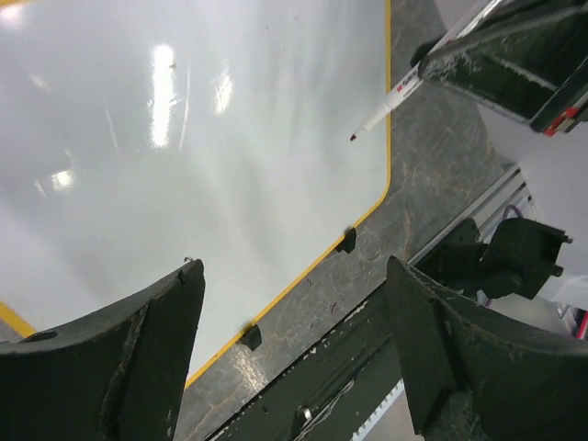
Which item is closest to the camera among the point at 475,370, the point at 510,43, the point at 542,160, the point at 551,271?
the point at 475,370

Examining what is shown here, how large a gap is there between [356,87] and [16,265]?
0.280 metres

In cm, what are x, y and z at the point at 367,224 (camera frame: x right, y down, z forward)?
(8.8, 0.4, 46.5)

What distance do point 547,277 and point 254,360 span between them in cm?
32.3

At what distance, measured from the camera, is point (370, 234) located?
464mm

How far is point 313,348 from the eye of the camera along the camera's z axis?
1.306ft

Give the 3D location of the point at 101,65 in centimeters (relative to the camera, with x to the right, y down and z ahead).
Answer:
(-9.1, -7.1, 16.3)

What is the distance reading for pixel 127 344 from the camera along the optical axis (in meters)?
0.082

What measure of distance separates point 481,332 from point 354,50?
11.10 inches

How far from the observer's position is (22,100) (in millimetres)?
148

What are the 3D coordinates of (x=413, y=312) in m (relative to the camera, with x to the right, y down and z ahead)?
(0.036, 0.029, 0.114)

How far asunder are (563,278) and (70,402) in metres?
0.456

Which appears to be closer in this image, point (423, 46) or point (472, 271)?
point (423, 46)

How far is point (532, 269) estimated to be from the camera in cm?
39.1

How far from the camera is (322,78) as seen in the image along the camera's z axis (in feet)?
0.942

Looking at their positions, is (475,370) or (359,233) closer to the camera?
(475,370)

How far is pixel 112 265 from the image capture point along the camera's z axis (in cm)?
21.3

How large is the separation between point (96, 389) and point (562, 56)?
0.848 feet

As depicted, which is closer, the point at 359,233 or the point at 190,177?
the point at 190,177

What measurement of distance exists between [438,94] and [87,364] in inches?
24.67

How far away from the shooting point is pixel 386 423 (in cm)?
43.6

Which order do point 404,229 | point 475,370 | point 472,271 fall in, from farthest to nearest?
1. point 404,229
2. point 472,271
3. point 475,370

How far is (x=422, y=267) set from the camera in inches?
19.69
